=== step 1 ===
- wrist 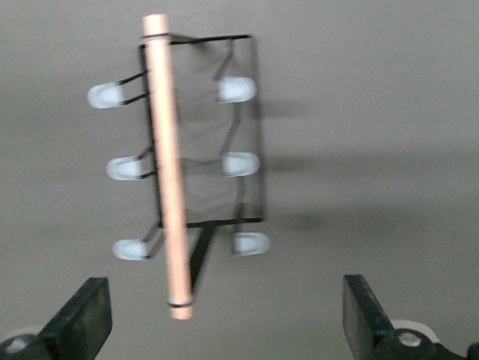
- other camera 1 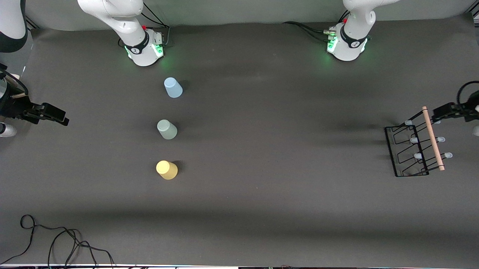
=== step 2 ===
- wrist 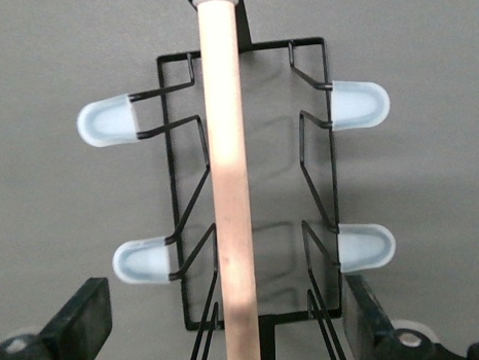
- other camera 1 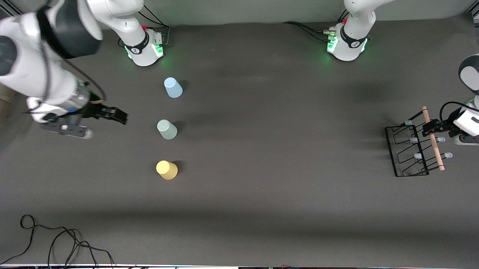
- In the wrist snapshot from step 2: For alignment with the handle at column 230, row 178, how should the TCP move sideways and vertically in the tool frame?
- 0.2 cm right and 5.3 cm up, then it's aligned.
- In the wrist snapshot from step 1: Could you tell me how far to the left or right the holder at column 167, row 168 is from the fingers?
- 5.7 cm left, approximately.
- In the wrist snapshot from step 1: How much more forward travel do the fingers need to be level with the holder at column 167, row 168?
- 15.2 cm or so.
